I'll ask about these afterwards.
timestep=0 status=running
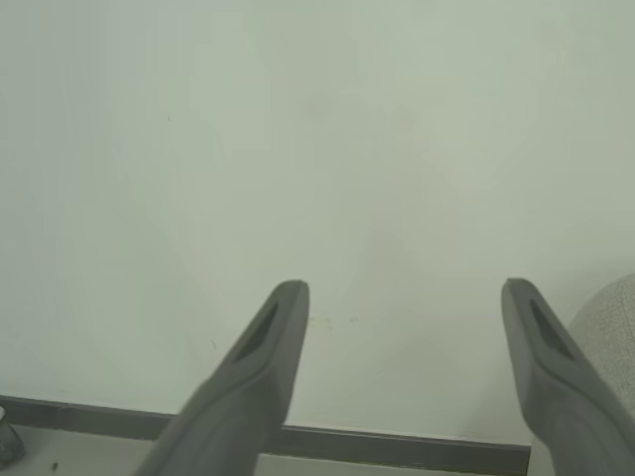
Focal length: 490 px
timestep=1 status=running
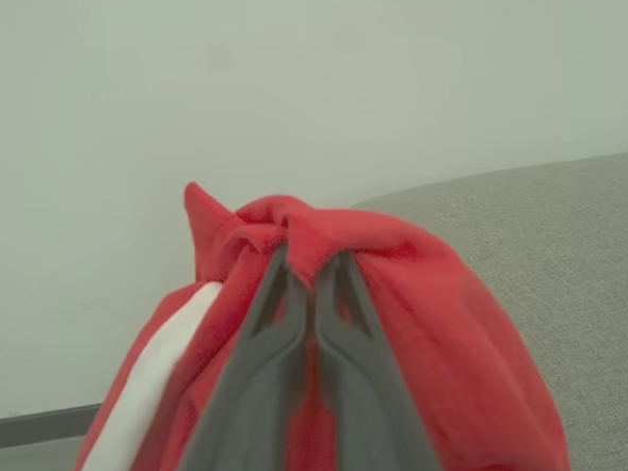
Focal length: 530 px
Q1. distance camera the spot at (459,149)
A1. 54.1 centimetres

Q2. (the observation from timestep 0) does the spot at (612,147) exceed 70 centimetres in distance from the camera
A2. Nope

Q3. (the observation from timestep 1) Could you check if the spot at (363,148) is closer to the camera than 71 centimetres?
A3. Yep

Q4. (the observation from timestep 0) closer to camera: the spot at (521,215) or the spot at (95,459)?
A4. The spot at (521,215)

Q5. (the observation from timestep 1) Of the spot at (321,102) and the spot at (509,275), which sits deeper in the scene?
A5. The spot at (321,102)

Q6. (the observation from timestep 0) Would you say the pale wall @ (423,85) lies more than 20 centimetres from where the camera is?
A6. Yep

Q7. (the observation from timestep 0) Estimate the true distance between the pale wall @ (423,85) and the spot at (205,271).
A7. 29.9 centimetres

